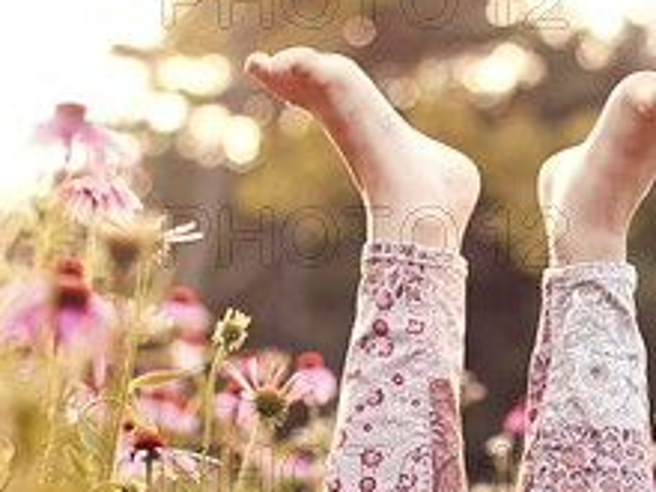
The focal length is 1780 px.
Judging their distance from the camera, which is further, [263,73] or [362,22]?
[362,22]

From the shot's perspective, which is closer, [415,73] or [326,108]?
[326,108]

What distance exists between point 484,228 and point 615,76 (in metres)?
1.88

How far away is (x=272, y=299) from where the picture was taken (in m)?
11.4

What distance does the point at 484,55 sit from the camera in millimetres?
11399

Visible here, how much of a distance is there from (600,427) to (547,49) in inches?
407

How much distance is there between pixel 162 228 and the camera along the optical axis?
1544 mm

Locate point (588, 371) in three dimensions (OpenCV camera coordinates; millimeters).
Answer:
(242, 116, 1644)

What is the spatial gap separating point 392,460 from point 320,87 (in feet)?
1.17

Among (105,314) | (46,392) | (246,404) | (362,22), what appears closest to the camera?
(105,314)

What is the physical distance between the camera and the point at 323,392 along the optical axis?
2.36m

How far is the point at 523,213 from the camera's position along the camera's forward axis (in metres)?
10.2

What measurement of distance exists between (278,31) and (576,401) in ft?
28.4

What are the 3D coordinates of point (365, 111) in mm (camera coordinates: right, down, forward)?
(36, -128, 1707)

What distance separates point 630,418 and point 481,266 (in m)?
9.52

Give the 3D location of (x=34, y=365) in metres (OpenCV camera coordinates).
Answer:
(-0.30, 0.12, 1.88)

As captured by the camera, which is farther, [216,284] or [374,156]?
[216,284]

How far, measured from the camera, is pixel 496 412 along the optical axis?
400 inches

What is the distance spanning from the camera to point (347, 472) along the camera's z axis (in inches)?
63.2

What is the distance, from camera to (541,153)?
9892mm

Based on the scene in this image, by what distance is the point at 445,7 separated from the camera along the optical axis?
10.6m

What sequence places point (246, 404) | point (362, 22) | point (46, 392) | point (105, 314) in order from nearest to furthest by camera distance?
point (105, 314), point (46, 392), point (246, 404), point (362, 22)

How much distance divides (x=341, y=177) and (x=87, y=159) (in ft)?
26.8
